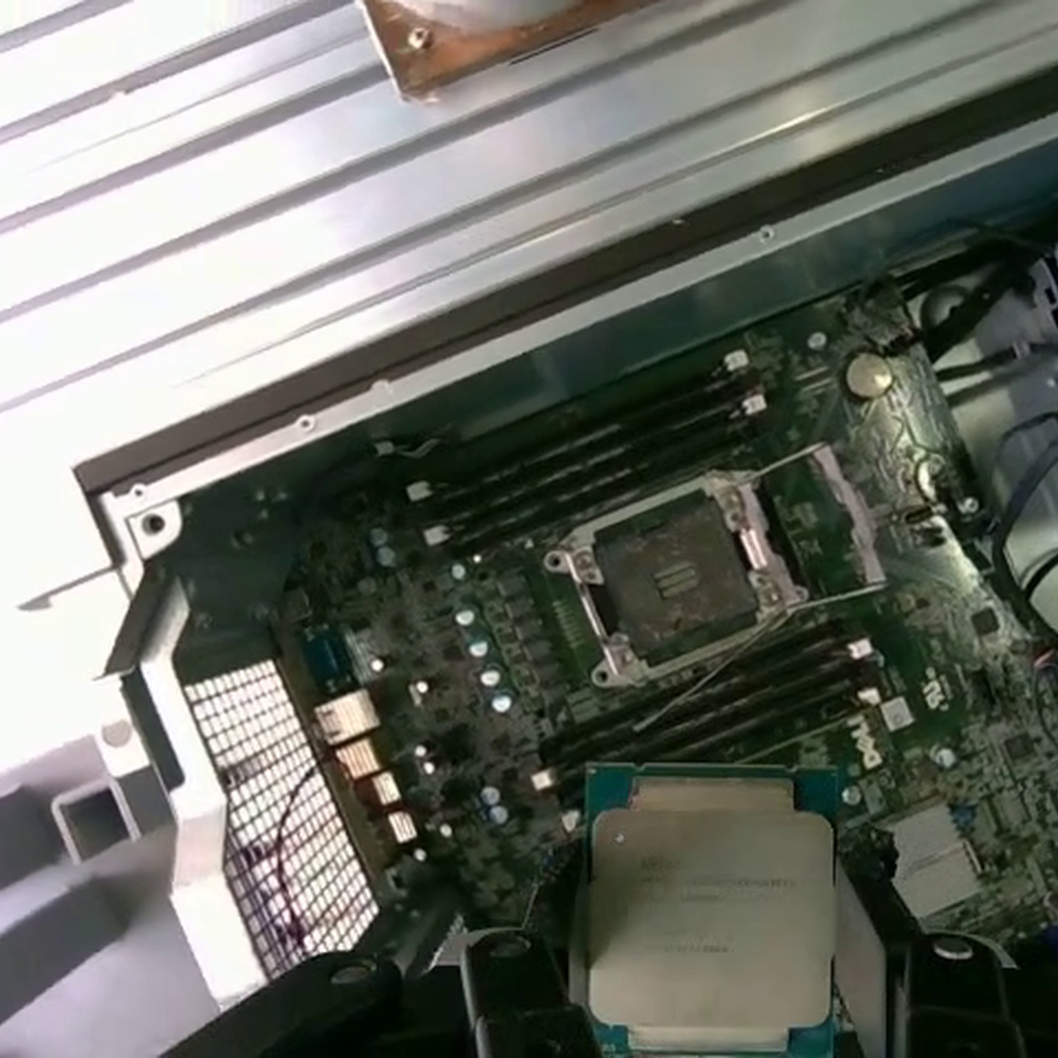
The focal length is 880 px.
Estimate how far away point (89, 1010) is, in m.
0.401
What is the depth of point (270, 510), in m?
0.332
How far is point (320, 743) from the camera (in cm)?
35.8
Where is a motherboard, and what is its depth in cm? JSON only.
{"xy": [715, 556], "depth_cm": 39.0}
